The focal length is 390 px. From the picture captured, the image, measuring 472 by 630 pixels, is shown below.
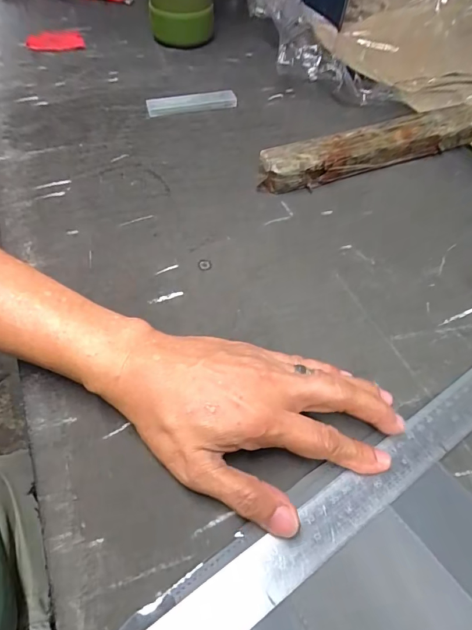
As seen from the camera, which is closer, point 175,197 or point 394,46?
point 175,197

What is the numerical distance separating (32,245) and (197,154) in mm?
205

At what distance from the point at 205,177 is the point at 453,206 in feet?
0.86

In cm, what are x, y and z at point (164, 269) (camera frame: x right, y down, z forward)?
(-6.1, -3.9, 34.3)

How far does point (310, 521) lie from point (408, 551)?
2.20 inches

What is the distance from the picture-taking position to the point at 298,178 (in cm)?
40.9

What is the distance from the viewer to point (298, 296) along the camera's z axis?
1.092ft

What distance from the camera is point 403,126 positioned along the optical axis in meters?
0.45

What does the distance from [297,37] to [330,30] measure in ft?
0.14

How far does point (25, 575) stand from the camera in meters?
0.36

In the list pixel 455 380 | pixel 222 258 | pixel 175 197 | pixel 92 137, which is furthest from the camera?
pixel 92 137

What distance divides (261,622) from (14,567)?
0.30 meters

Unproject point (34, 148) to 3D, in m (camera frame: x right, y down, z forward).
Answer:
(-0.223, -0.184, 0.445)

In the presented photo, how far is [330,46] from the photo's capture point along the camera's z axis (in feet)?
1.76

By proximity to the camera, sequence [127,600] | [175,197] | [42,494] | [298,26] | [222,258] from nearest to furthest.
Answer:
[127,600] → [42,494] → [222,258] → [175,197] → [298,26]

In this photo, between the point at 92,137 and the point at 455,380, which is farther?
the point at 92,137

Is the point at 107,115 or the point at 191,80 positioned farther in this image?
the point at 191,80

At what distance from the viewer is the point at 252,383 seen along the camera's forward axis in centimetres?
23.0

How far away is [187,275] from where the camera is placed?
0.34 meters

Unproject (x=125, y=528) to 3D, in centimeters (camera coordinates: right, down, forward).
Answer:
(-6.4, 12.4, 22.3)

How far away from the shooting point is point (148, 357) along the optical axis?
237 millimetres

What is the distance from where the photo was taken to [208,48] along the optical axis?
633 millimetres

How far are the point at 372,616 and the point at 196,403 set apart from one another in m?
0.14
